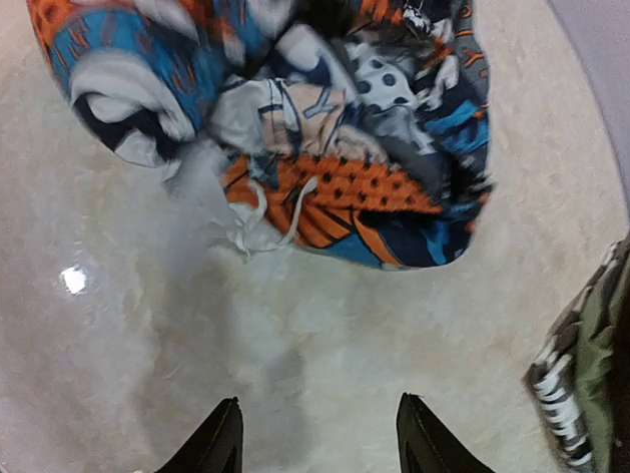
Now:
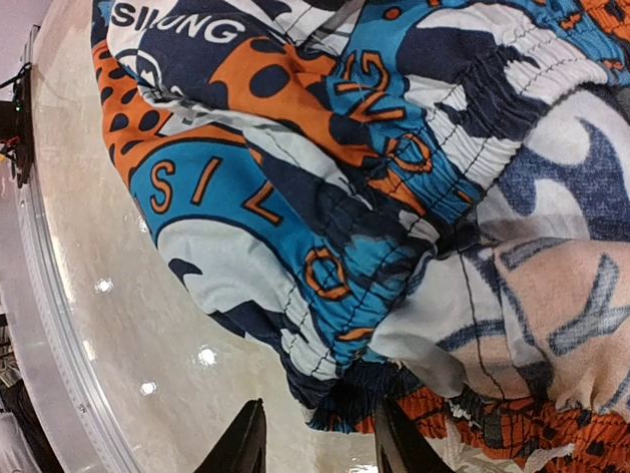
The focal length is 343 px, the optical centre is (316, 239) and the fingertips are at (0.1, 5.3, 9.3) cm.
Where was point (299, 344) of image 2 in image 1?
[173, 123]
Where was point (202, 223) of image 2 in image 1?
[110, 58]
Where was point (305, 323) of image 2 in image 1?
[173, 110]
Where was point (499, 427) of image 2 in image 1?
[276, 175]
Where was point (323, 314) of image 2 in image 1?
[185, 105]
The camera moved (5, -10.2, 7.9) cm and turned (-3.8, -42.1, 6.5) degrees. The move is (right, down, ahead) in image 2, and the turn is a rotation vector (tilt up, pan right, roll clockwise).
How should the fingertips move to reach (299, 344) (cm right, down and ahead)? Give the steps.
Same point in image 1: (173, 123)
Lens distortion: large, but it mostly cancels out here
With the camera's turn undone = (173, 123) rotated by (3.8, 42.1, -6.5) degrees = (423, 103)
Shift in y = 103 - 344 = -241 px
Pixels from centre = 103 - 239 = -136 px
Depth = (focal length * move down - pixels from centre * move ahead) / shift = (343 * (-10.2) - (-136) * 7.9) / (-241) = (-3498.6 - (-1074.4)) / (-241) = -2424.2 / (-241) = 10.1 cm
Right of the camera = (x - centre x) * depth / focal length = (299 - 316) * 10.1 / 343 = -0.5 cm
Down from the camera = (y - centre y) * depth / focal length = (344 - 239) * 10.1 / 343 = 3.1 cm
From the fingertips = (right, down, depth) - fingertips = (-0.5, 3.1, 10.1) - (0.1, 5.3, 9.3) = (-0.6, -2.2, 0.8) cm
Would the fingertips close on that exact spot? no
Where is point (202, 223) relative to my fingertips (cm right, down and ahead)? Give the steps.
Same point in image 1: (110, 58)
Lens distortion: too large to triangulate
Estimated depth ≈ 10.9 cm
Right of the camera = (x - centre x) * depth / focal length = (202 - 316) * 10.9 / 343 = -3.6 cm
Down from the camera = (y - centre y) * depth / focal length = (223 - 239) * 10.9 / 343 = -0.5 cm
From the fingertips = (right, down, depth) - fingertips = (-3.6, -0.5, 10.9) - (0.1, 5.3, 9.3) = (-3.7, -5.8, 1.6) cm
Would the fingertips close on that exact spot? no
